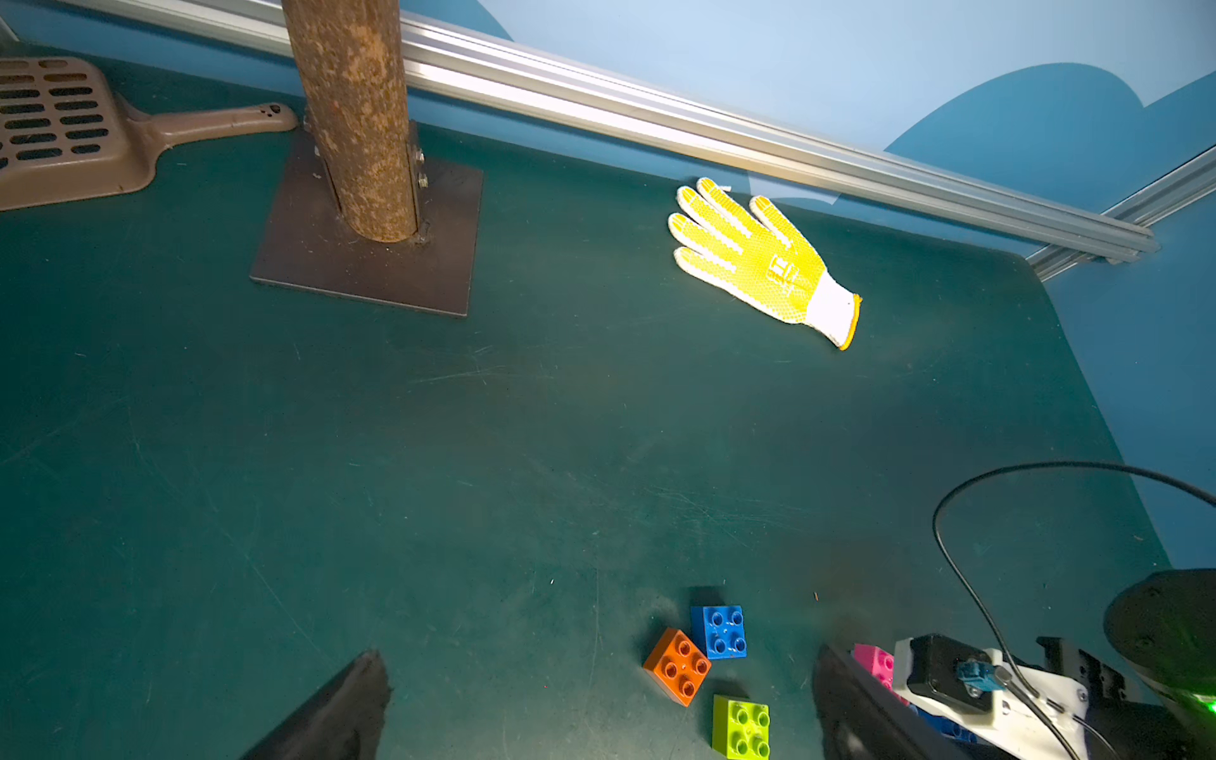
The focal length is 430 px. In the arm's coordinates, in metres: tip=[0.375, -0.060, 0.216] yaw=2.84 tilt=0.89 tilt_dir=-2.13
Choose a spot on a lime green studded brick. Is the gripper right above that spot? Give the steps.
Lime green studded brick: at (741, 719)
Where the gripper would land: (506, 604)
Gap right in the picture ≈ 0.155 m
Gap up in the picture ≈ -0.067 m
Picture right, in the arm's axes = (cos(yaw), sin(yaw)) = (cos(2.84), sin(2.84)) = (-0.955, 0.297)
Picture up, in the arm's axes = (-sin(yaw), cos(yaw)) = (-0.297, -0.955)
Move = gap right × picture right + gap up × picture up = 0.155 × (-0.955, 0.297) + (-0.067) × (-0.297, -0.955) = (-0.128, 0.110) m
Target = tip + move = (0.375, -0.060) + (-0.128, 0.110) = (0.247, 0.050) m
Distance to move = √((-0.128)² + 0.110²) = 0.169 m
Lined up (within 0.02 m)? 0.169 ≥ 0.02, so no
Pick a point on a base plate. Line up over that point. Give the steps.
Base plate: at (314, 254)
Where the gripper would land: (506, 604)
Gap right in the picture ≈ -0.157 m
Gap up in the picture ≈ 0.221 m
Picture right, in the arm's axes = (cos(yaw), sin(yaw)) = (cos(2.84), sin(2.84)) = (-0.955, 0.297)
Picture up, in the arm's axes = (-sin(yaw), cos(yaw)) = (-0.297, -0.955)
Move = gap right × picture right + gap up × picture up = -0.157 × (-0.955, 0.297) + 0.221 × (-0.297, -0.955) = (0.084, -0.258) m
Target = tip + move = (0.375, -0.060) + (0.084, -0.258) = (0.459, -0.318) m
Distance to move = √(0.084² + (-0.258)²) = 0.271 m
Lined up already (within 0.02 m)? 0.271 ≥ 0.02, so no
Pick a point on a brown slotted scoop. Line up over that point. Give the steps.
Brown slotted scoop: at (99, 164)
Where the gripper would land: (506, 604)
Gap right in the picture ≈ -0.279 m
Gap up in the picture ≈ 0.248 m
Picture right, in the arm's axes = (cos(yaw), sin(yaw)) = (cos(2.84), sin(2.84)) = (-0.955, 0.297)
Picture up, in the arm's axes = (-sin(yaw), cos(yaw)) = (-0.297, -0.955)
Move = gap right × picture right + gap up × picture up = -0.279 × (-0.955, 0.297) + 0.248 × (-0.297, -0.955) = (0.193, -0.320) m
Target = tip + move = (0.375, -0.060) + (0.193, -0.320) = (0.568, -0.380) m
Distance to move = √(0.193² + (-0.320)²) = 0.374 m
Lined up already (within 0.02 m)? 0.374 ≥ 0.02, so no
